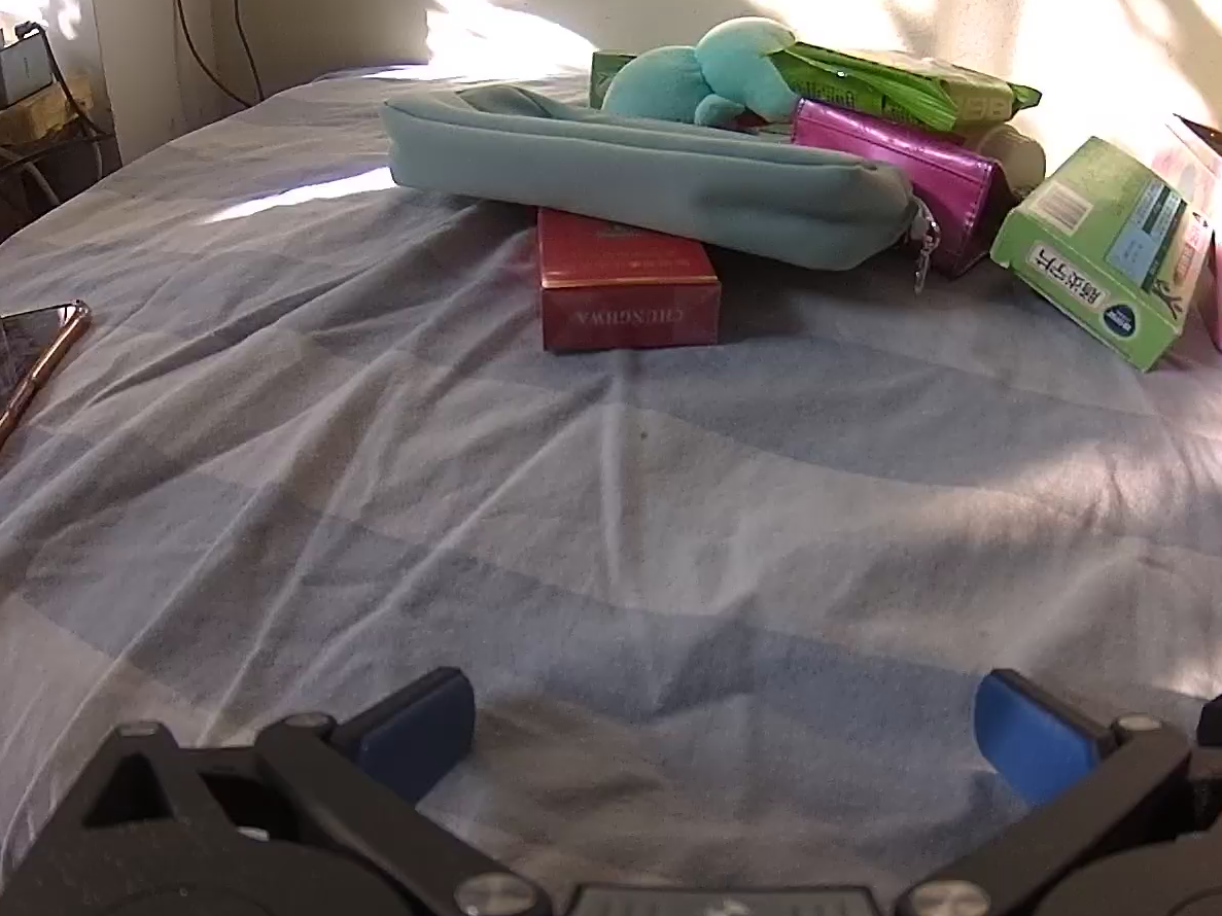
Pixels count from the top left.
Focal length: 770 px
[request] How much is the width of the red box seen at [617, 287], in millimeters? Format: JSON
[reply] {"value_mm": 53}
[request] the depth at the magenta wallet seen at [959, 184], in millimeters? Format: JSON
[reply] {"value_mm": 279}
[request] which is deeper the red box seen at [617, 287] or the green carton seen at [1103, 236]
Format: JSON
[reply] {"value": "green carton"}
